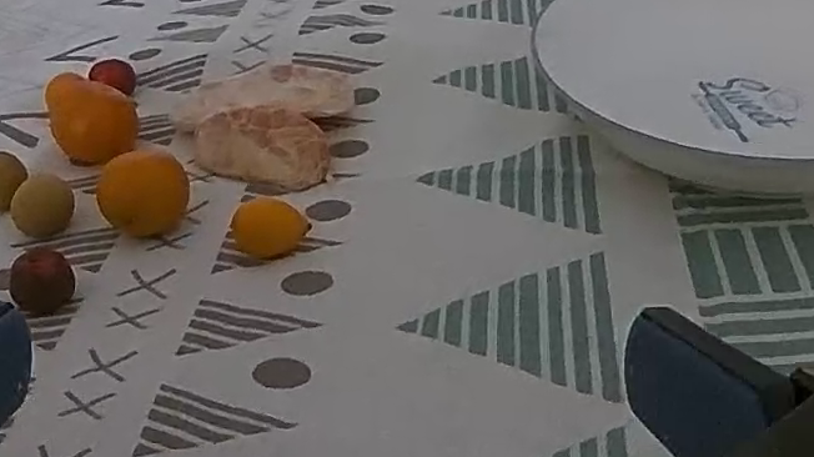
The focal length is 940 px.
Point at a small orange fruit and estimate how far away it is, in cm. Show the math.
Pixel: (140, 190)
Edges: (95, 192), (189, 192)
Apparent span = 189 − 95 = 94 px
Physical span ≈ 3.9 cm
Distance = focal length × physical span / apparent span = 940 × 3.9 / 94 = 39.0 cm
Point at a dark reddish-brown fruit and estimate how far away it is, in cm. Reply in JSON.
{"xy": [43, 280], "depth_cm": 33.8}
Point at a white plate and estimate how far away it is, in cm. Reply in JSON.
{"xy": [722, 71], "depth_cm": 42.7}
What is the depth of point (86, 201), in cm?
40.8
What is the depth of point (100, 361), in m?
0.312
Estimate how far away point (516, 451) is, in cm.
25.6
